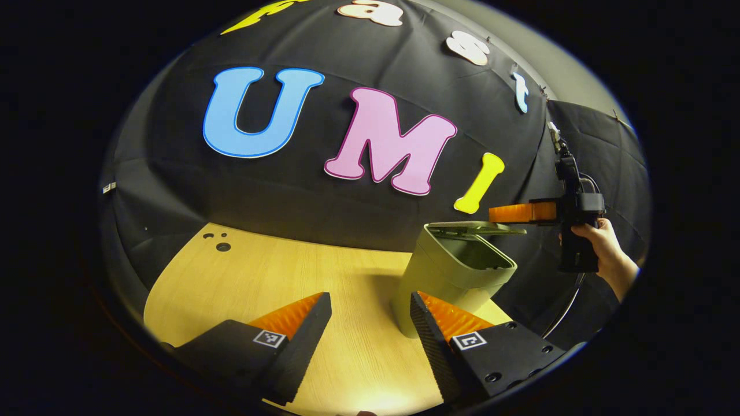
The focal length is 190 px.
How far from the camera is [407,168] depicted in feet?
1.78

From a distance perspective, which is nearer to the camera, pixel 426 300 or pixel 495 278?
pixel 426 300

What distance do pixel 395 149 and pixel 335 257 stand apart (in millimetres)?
463

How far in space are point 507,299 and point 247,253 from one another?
1215mm

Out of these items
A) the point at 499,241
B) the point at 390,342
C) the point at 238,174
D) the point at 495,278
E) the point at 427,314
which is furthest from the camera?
the point at 499,241

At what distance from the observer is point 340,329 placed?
0.35m

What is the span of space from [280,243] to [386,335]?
502 mm

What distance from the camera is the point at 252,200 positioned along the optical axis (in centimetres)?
50.5

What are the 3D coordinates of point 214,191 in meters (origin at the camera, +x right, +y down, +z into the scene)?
(-0.506, -0.080, 0.442)

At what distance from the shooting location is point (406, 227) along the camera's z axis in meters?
0.68

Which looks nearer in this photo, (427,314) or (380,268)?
(427,314)

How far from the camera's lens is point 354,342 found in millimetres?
325

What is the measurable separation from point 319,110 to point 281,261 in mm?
528

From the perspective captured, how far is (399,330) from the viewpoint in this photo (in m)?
0.39

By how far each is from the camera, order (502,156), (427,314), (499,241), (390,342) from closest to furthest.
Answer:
(427,314), (390,342), (502,156), (499,241)

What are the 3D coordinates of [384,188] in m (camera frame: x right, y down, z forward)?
(0.044, -0.089, 0.571)

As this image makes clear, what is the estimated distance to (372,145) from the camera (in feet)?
1.60

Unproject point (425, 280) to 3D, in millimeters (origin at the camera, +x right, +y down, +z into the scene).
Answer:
(115, 158, 347)

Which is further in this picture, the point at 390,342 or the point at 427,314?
the point at 390,342

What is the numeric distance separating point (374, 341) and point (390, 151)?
1.884ft

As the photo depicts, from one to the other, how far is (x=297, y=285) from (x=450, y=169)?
639mm

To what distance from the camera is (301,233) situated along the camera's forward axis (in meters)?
0.62

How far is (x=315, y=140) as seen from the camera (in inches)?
17.72
